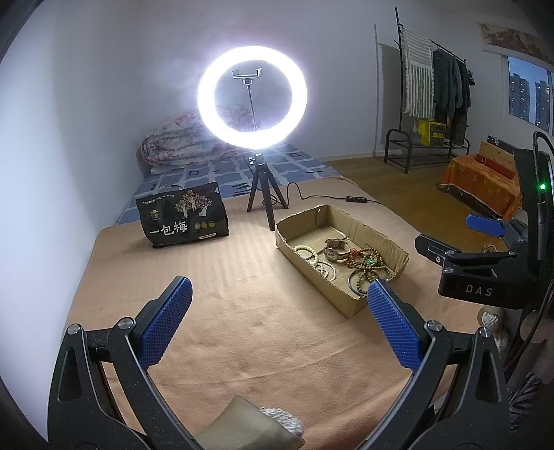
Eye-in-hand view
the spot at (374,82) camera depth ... 175 cm
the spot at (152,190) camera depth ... 95 cm
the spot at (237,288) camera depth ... 41 cm
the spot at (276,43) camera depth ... 133 cm
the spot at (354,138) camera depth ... 204 cm
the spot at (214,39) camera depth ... 115 cm
